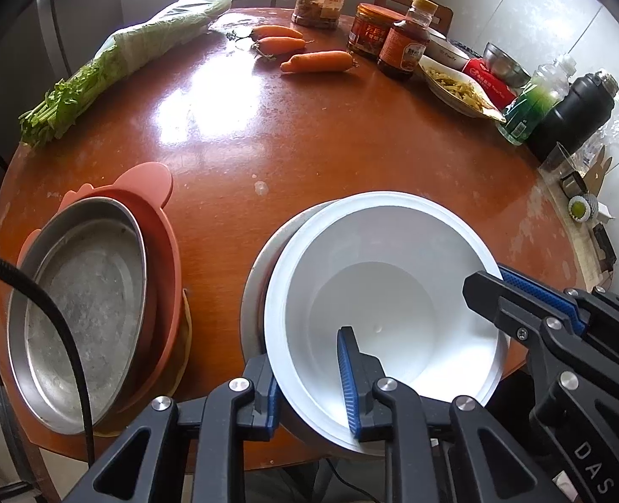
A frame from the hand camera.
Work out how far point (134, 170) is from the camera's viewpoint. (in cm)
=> ~12.6 cm
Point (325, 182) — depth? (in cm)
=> ~20.9 cm
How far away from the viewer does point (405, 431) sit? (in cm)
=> ~5.3 cm
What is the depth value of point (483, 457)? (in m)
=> ~0.038 m
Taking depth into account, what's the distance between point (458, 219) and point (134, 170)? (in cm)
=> ~18.0 cm
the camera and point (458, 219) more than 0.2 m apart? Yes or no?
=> No
